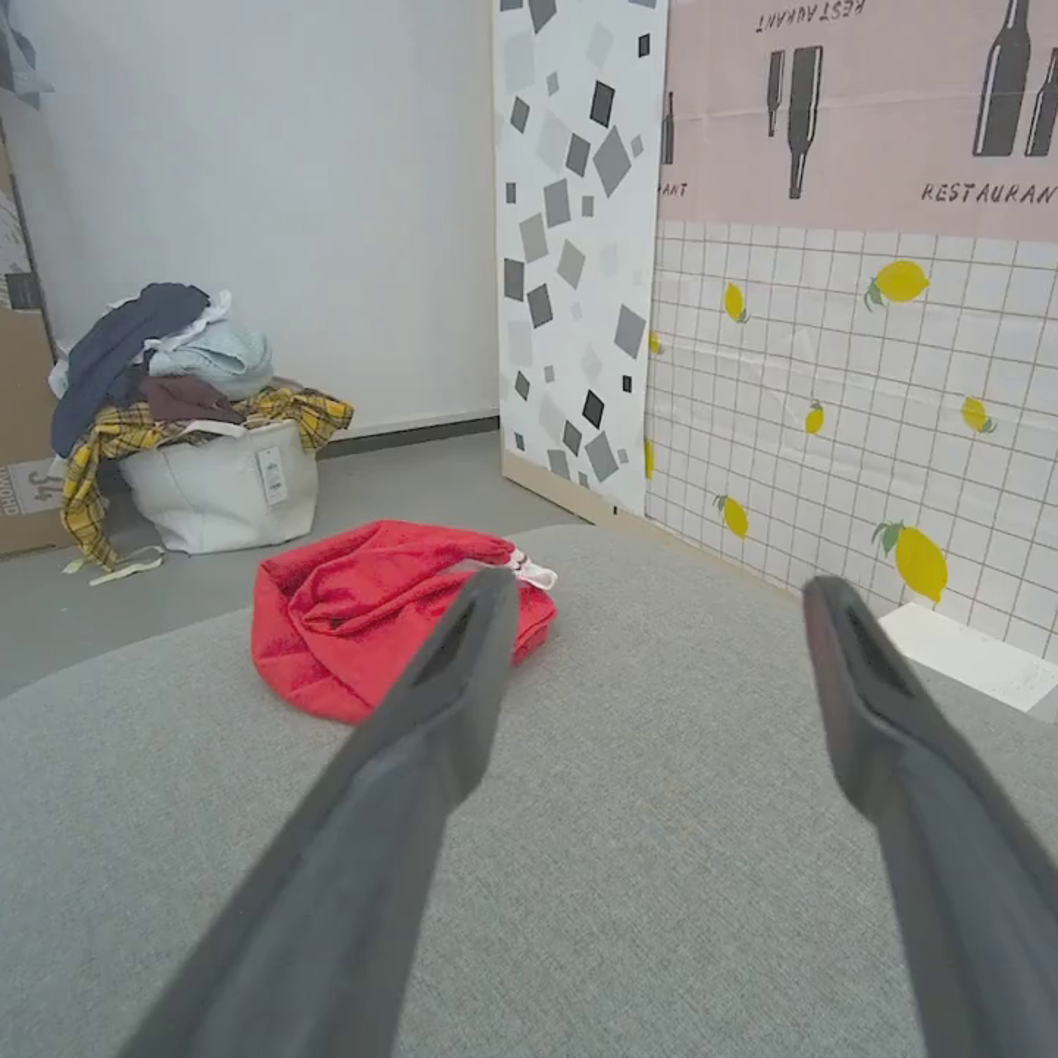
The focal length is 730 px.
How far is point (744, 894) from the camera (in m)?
0.29
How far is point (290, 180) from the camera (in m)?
1.67
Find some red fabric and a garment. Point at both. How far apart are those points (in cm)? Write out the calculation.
Red fabric: at (356, 592), depth ≈ 43.6 cm
Garment: at (100, 372), depth ≈ 127.2 cm
Offset across the image ≈ 84.4 cm
Depth offset = 127.2 - 43.6 = 83.6 cm
Straight-line distance = √(offset across the image² + depth offset²) = √(84.4² + 83.6²) = 118.8 cm
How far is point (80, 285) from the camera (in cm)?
148.4
